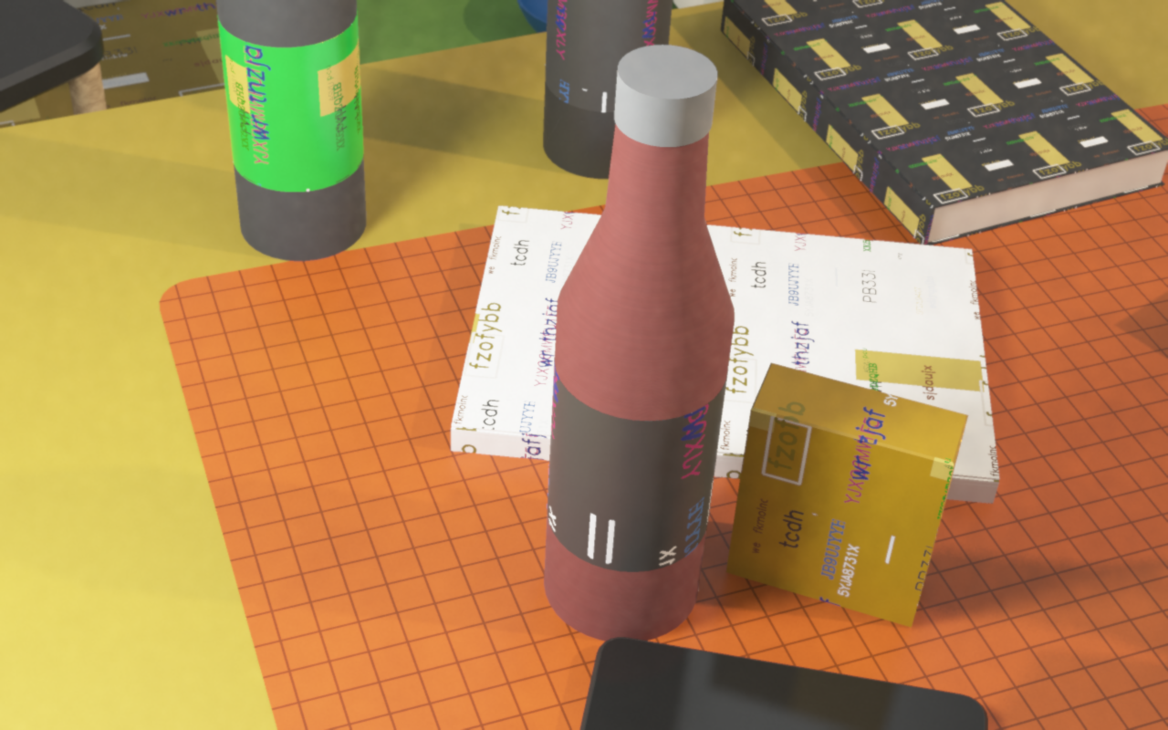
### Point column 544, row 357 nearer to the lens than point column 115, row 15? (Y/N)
Y

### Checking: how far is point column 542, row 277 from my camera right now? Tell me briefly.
Depth: 79.4cm.

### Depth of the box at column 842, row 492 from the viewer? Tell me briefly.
63.5cm.

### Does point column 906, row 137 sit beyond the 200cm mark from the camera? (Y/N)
N

